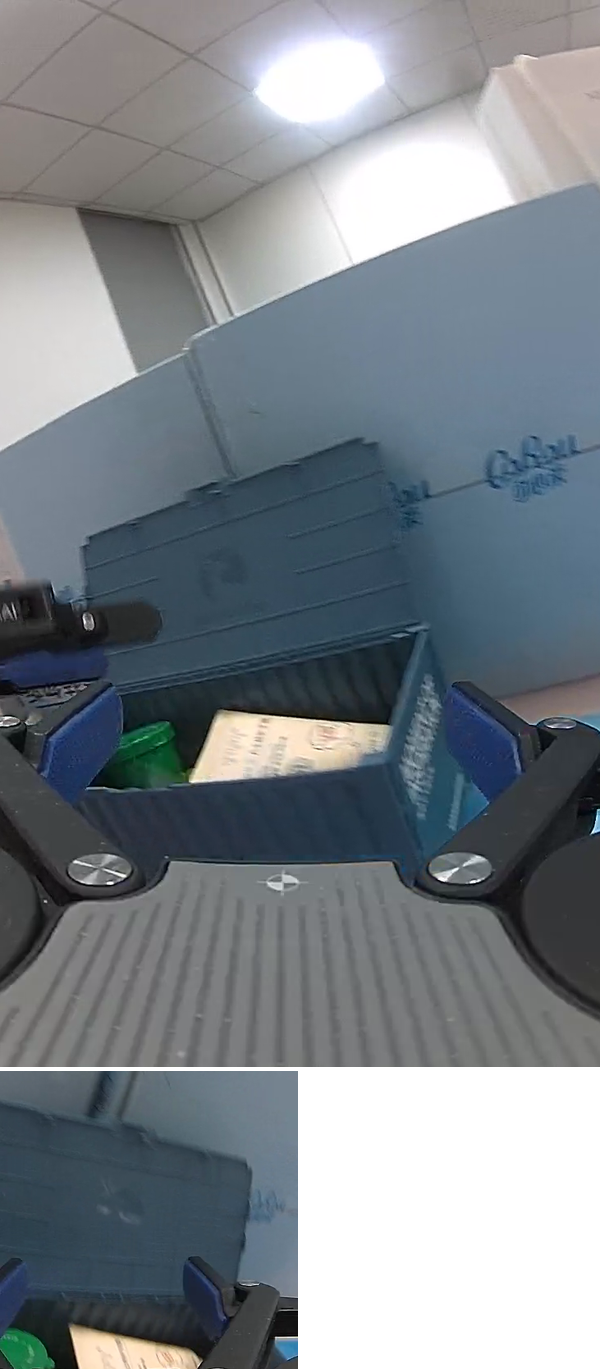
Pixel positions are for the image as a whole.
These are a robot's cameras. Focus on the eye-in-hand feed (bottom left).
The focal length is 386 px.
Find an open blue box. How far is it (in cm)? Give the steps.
Location: (90, 1208)
Edge pixels: (76, 1322), (110, 1123)
Size in pixels = sqrt((110 - 76)**2 + (1322 - 1123)**2) = 202 px
True size ~ 12.0 cm
Distance from the camera = focal length * true size / size in pixels = 386 * 12.0 / 202 = 22.9 cm
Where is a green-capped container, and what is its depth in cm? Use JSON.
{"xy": [23, 1350], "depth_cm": 17.7}
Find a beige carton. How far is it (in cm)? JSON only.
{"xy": [132, 1353], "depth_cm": 22.0}
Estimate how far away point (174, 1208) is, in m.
0.242
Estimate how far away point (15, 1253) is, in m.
0.200
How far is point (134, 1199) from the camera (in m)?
0.230
